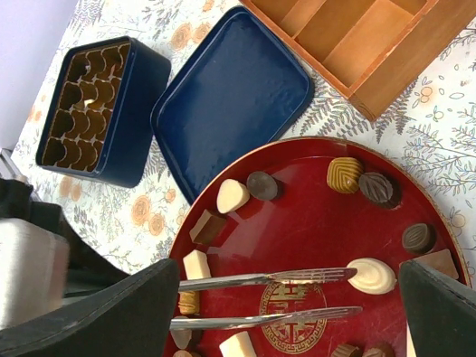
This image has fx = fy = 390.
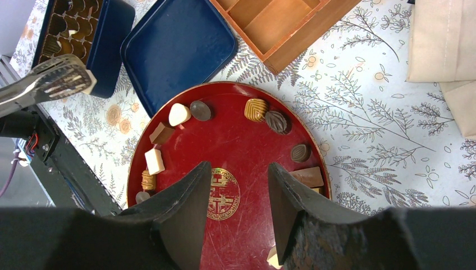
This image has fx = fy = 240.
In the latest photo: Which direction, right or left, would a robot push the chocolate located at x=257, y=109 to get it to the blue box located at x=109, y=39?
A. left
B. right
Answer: A
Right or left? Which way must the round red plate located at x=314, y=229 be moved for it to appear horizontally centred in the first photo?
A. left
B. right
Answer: A
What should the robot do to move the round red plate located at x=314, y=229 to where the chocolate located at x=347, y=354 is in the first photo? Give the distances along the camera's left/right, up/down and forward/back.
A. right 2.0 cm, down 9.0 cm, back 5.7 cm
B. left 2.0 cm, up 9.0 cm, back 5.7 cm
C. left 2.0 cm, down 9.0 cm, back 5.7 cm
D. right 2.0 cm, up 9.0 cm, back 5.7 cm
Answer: A
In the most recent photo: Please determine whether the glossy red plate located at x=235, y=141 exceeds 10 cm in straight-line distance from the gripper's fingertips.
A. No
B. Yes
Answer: B
